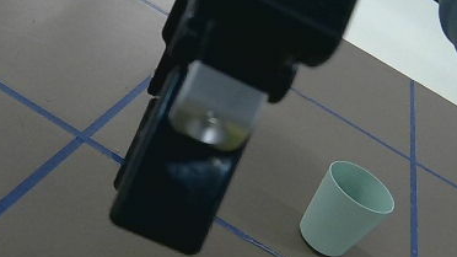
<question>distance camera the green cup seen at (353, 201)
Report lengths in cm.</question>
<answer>approx. 57.2 cm</answer>
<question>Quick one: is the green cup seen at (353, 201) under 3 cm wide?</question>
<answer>no</answer>
